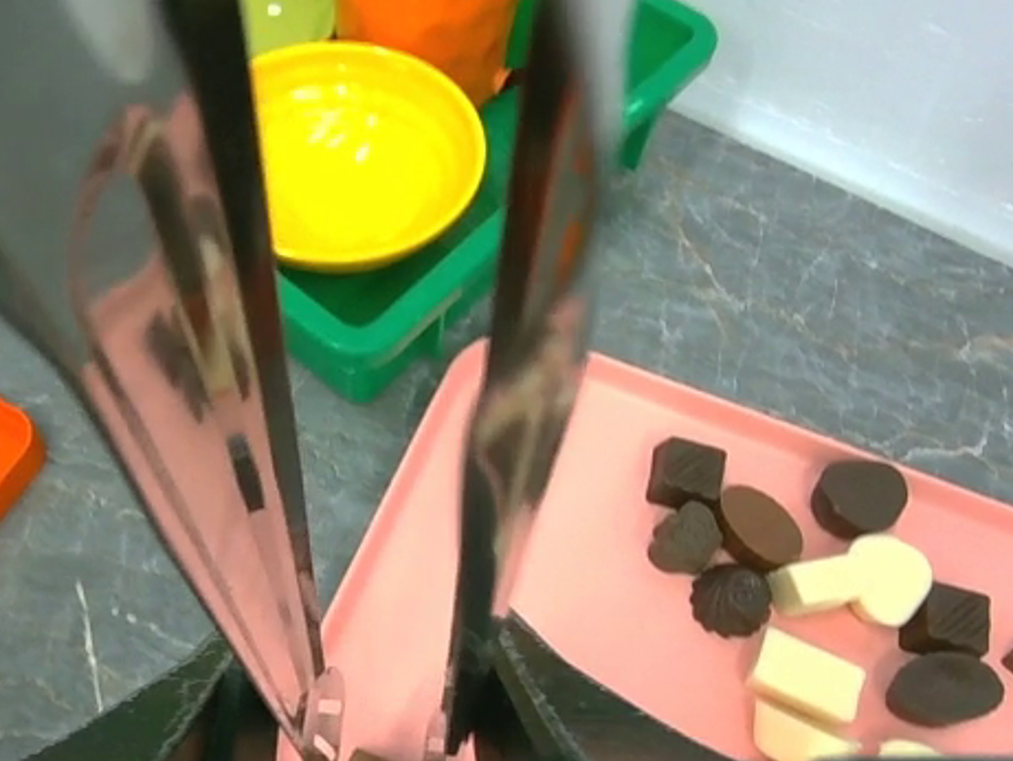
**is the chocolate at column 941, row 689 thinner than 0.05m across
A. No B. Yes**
B

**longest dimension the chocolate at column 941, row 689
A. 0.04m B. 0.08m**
A

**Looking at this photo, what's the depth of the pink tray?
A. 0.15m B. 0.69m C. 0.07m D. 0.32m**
D

